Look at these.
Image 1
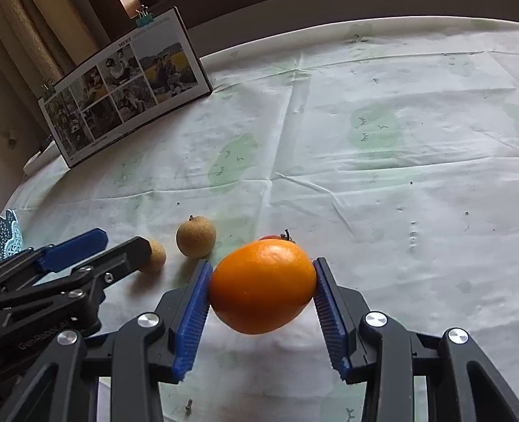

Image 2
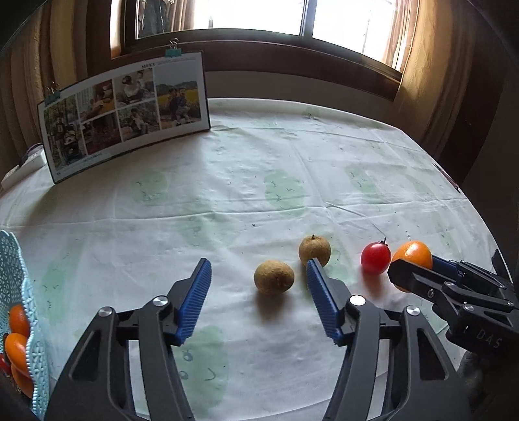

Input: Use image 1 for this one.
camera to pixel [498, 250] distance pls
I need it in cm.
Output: Roughly 11.3 cm from the viewpoint.
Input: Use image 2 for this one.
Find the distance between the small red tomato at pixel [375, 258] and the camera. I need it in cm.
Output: Approximately 14.6 cm.
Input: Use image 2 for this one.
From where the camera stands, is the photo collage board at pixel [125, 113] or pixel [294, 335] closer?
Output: Pretty sure it's pixel [294, 335].
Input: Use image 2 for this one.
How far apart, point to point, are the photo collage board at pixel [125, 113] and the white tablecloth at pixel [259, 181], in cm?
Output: approx 23.1 cm
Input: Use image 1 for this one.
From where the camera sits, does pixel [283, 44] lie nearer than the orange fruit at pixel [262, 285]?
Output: no
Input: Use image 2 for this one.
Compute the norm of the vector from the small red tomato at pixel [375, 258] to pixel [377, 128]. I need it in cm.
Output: Around 45.4 cm, point to point.
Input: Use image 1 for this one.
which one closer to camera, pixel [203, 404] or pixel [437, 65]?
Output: Pixel [203, 404] is the nearer one.
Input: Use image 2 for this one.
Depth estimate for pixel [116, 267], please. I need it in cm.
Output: Close to 13.6 cm.
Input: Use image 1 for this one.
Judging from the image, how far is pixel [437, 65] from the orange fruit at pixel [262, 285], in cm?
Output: 29.9 cm or so.
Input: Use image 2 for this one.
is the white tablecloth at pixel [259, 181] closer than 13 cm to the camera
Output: no
